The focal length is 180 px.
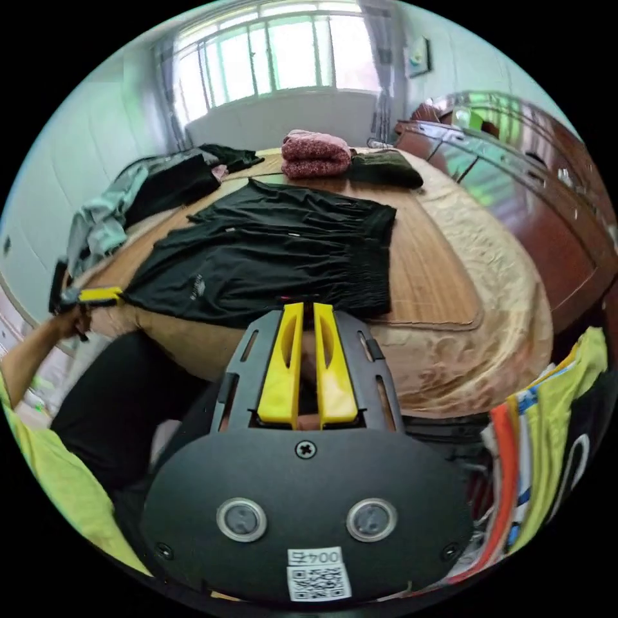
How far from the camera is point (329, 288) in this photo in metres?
0.35

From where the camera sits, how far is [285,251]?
430mm

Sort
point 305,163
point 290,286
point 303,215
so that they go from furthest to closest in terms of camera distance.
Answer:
point 305,163 → point 303,215 → point 290,286

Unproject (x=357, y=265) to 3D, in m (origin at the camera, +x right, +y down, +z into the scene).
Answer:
(0.112, -0.105, 0.384)

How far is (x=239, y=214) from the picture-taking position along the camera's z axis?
23.19 inches

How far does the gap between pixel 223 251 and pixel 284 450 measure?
507mm

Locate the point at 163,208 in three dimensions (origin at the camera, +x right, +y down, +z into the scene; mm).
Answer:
(-813, -592, 722)

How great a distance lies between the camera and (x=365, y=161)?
70.6cm

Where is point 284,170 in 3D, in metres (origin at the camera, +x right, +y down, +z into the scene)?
(-0.119, -0.753, 0.781)

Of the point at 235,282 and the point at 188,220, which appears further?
the point at 188,220

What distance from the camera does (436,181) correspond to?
2.190ft

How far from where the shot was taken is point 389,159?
73.7 cm

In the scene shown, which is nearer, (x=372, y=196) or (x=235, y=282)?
(x=235, y=282)

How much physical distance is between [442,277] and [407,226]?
0.811 ft

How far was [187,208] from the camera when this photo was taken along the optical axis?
0.76 metres

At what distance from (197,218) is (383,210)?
736 millimetres

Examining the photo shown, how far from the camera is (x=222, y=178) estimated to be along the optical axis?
946 mm

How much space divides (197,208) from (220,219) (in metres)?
0.32

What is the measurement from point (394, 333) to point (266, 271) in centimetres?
29.5

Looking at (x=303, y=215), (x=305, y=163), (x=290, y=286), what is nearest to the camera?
(x=290, y=286)

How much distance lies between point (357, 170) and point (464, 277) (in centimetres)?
73.6

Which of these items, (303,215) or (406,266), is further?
(303,215)

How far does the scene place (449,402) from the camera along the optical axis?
284 millimetres
